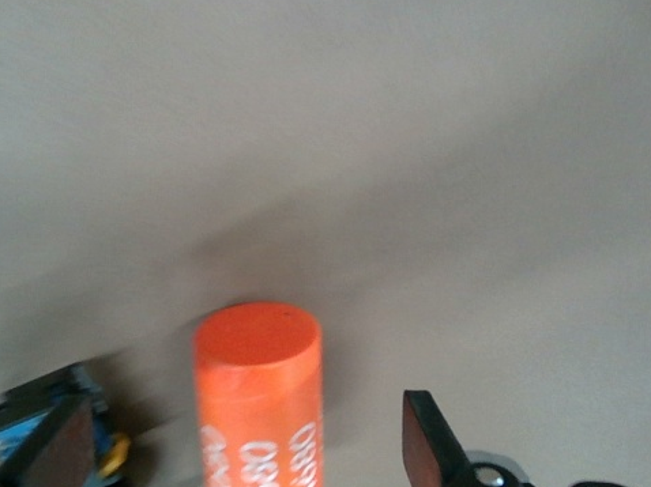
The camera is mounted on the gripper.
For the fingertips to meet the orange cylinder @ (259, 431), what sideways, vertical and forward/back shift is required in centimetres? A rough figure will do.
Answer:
0 centimeters to the right; 2 centimeters down; 2 centimeters forward
